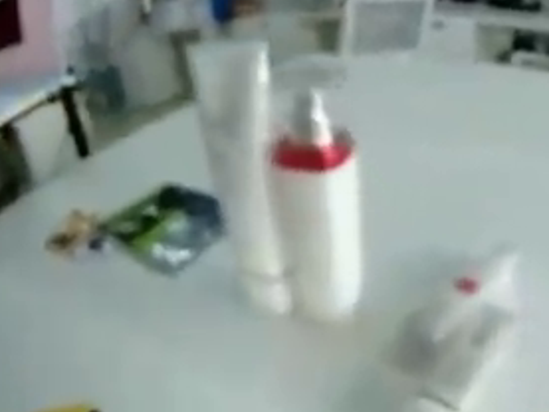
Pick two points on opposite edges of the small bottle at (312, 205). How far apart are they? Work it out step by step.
True size: about 4.8 cm
Opposite edges: (276, 208), (359, 202)
Size in pixels = sqrt((359 - 276)^2 + (208 - 202)^2) = 83 px
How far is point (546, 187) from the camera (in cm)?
41.2
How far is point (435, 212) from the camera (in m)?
0.391
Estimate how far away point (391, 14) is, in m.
1.667
